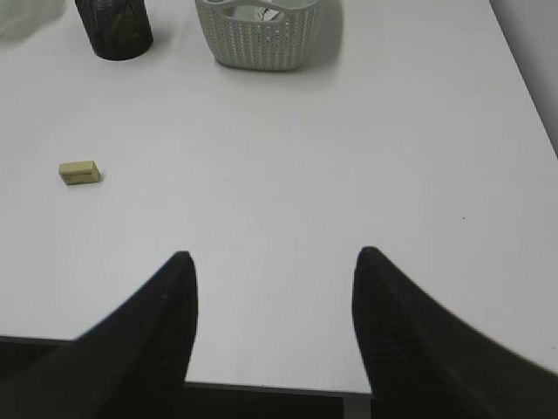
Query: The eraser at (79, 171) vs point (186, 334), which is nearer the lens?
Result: point (186, 334)
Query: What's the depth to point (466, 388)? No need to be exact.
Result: 6 centimeters
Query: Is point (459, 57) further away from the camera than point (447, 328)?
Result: yep
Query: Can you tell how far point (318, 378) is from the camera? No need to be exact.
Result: 31 centimeters
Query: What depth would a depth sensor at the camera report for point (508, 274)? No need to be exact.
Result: 36 centimeters
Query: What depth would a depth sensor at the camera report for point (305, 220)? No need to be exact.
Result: 39 centimeters
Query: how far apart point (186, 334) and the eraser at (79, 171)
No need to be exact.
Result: 35 centimeters
